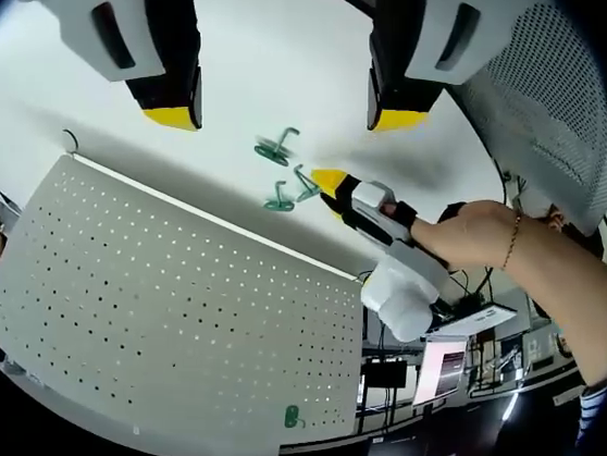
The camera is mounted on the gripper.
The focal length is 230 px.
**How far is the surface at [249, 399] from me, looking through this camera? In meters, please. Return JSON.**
{"result_m": 0.273}

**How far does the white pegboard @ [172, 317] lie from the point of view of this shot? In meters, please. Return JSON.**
{"result_m": 0.270}

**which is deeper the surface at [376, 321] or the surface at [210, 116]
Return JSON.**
{"result": "surface at [376, 321]"}

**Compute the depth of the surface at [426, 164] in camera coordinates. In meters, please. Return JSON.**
{"result_m": 0.253}

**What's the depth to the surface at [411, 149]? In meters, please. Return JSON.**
{"result_m": 0.239}

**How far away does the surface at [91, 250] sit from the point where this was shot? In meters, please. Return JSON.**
{"result_m": 0.228}

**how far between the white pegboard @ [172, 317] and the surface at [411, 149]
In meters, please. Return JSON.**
{"result_m": 0.383}

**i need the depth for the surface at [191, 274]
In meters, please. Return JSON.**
{"result_m": 0.317}

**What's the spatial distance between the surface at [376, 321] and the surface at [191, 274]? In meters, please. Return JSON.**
{"result_m": 2.244}

